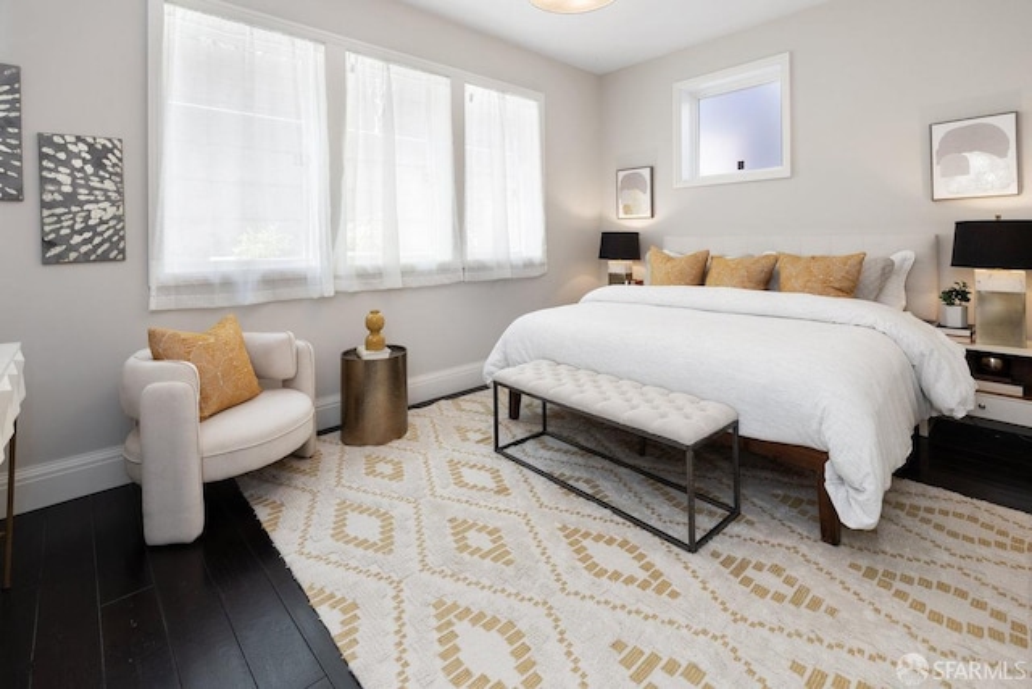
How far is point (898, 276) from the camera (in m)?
3.23
